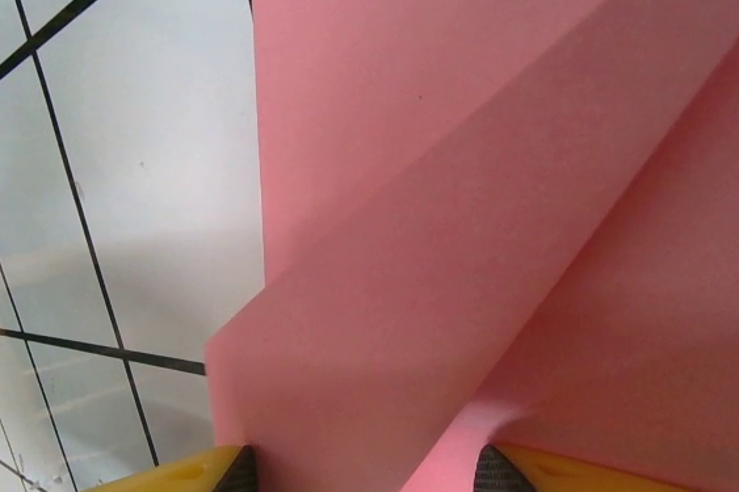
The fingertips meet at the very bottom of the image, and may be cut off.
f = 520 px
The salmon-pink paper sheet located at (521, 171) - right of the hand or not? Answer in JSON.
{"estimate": true}
